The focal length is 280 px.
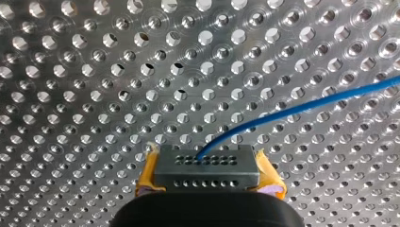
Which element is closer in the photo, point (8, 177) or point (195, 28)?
point (195, 28)

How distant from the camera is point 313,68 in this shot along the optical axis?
7.17 inches

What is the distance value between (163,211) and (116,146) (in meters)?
0.168

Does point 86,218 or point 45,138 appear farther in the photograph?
point 86,218

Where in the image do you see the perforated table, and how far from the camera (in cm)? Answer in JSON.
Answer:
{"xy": [95, 95], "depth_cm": 20.5}

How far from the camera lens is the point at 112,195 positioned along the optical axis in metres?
0.269

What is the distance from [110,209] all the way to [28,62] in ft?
0.518

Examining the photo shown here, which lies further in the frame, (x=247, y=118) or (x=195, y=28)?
(x=247, y=118)

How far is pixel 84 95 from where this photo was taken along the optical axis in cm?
20.5

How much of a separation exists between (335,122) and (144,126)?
0.141 metres

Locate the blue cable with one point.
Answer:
[303, 108]

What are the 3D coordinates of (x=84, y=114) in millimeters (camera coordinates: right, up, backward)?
(-88, 5, -215)

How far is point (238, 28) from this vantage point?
17.0 centimetres

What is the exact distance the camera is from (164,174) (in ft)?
0.366

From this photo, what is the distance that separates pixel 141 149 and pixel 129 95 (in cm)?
5.0

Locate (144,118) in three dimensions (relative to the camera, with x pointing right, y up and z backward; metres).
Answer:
(-0.043, 0.002, -0.214)

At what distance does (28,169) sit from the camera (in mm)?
255

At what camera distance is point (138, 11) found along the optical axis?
0.550 feet

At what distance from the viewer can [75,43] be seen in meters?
0.182
